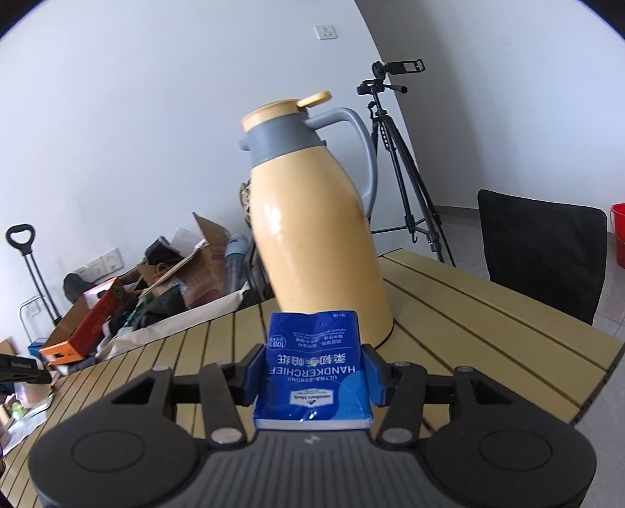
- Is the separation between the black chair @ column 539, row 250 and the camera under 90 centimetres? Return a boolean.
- true
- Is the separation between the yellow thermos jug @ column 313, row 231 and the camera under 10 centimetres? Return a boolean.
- false
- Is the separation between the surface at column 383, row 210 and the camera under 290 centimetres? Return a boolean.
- true
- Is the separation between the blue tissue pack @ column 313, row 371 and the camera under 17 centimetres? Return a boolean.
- true
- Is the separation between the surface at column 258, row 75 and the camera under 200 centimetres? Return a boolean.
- true
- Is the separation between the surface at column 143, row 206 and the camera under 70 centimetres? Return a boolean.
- false
